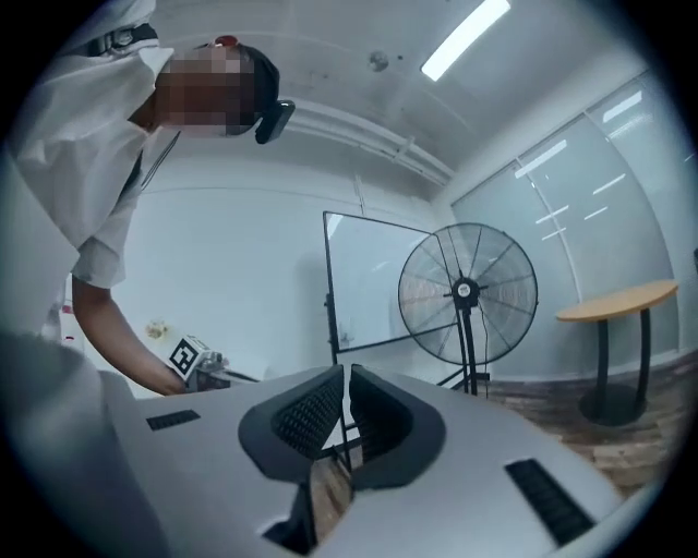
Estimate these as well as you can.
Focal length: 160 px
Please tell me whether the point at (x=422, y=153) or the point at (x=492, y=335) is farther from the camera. point at (x=422, y=153)
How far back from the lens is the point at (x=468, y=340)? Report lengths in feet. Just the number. 2.7
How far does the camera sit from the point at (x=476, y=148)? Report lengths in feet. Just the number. 5.2
